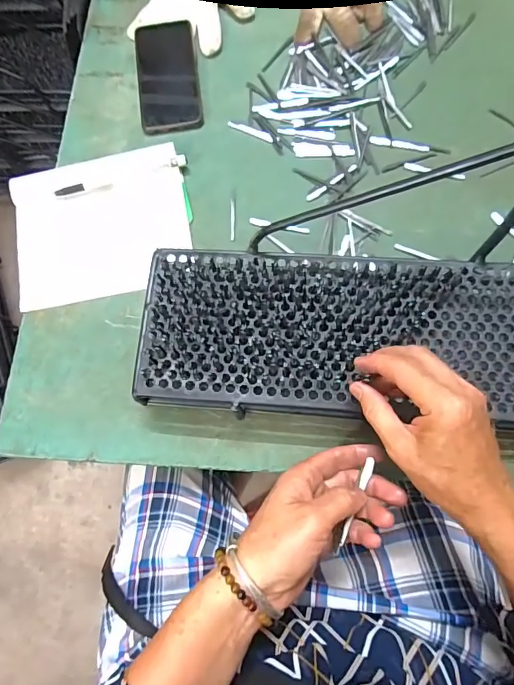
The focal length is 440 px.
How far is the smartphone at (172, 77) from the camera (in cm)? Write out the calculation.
Opposite edges: (159, 24), (173, 132)
Real span across the view ~ 13.8 cm
Span in pixels = sqrt((173 - 159)**2 + (132 - 24)**2) = 109 px
Distance = focal length * real span / span in pixels = 440 * 13.8 / 109 = 55.7 cm
